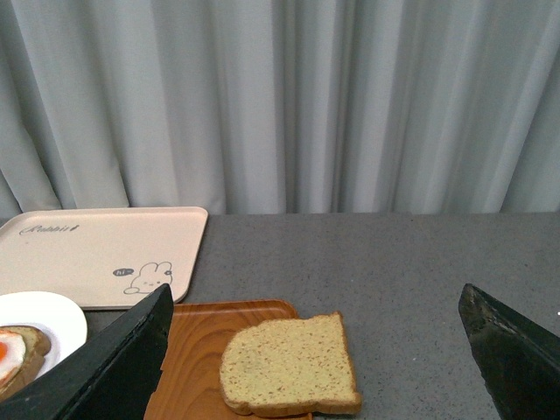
If you guide a person facing the camera toward the fried egg near column 12, row 346 by clock directions, with 12 straight ahead, is it closer to 9 o'clock or 3 o'clock?
Answer:
3 o'clock
After turning this image 90 degrees to the left, is the fried egg near column 12, row 346 in the top or bottom half?
Answer:
bottom
